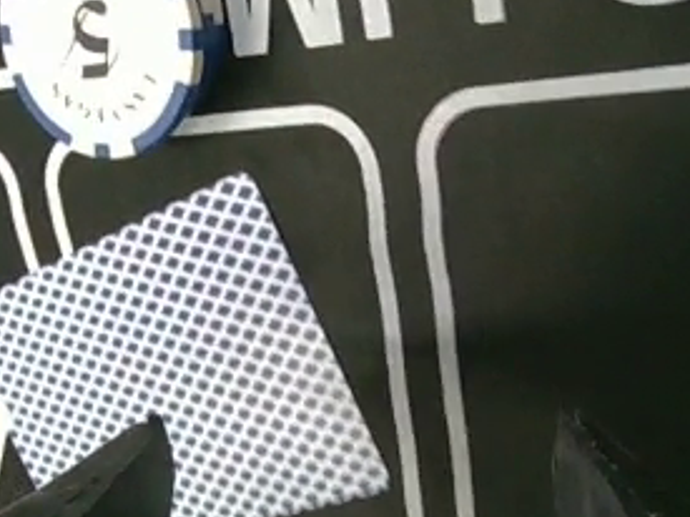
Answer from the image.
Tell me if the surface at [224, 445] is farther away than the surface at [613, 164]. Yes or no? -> yes
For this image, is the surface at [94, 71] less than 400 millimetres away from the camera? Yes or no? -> yes
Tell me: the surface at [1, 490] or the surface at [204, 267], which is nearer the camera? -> the surface at [204, 267]
